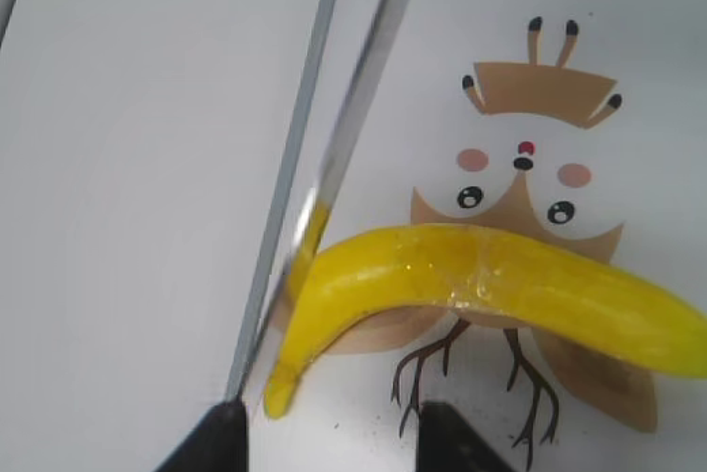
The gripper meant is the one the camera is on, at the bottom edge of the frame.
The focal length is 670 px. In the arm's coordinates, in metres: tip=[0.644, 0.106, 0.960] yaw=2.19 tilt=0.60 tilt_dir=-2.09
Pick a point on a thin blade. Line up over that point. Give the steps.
Thin blade: pixel (320, 200)
Where the gripper would land: (437, 425)
Offset right in the image ≈ -0.053 m
Offset up in the image ≈ 0.104 m
Image right, in the arm's axes = (cos(yaw), sin(yaw)) = (cos(2.19), sin(2.19)) = (-0.580, 0.814)
Image up, in the arm's axes = (-sin(yaw), cos(yaw)) = (-0.814, -0.580)
Move = offset right × image right + offset up × image up = -0.053 × (-0.580, 0.814) + 0.104 × (-0.814, -0.580) = (-0.054, -0.103) m
Target = tip + move = (0.644, 0.106) + (-0.054, -0.103) = (0.590, 0.003) m
Length of the move = √((-0.054)² + (-0.103)²) = 0.116 m
Lined up before moving (within 0.02 m)? 0.116 ≥ 0.02, so no
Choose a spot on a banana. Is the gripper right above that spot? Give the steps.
Banana: pixel (486, 270)
Where the gripper would land: (437, 425)
Offset right in the image ≈ 0.024 m
Offset up in the image ≈ 0.061 m
Image right, in the arm's axes = (cos(yaw), sin(yaw)) = (cos(2.19), sin(2.19)) = (-0.580, 0.814)
Image up, in the arm's axes = (-sin(yaw), cos(yaw)) = (-0.814, -0.580)
Move = offset right × image right + offset up × image up = 0.024 × (-0.580, 0.814) + 0.061 × (-0.814, -0.580) = (-0.064, -0.016) m
Target = tip + move = (0.644, 0.106) + (-0.064, -0.016) = (0.580, 0.090) m
Length of the move = √((-0.064)² + (-0.016)²) = 0.066 m
Lined up (within 0.02 m)? 0.066 ≥ 0.02, so no
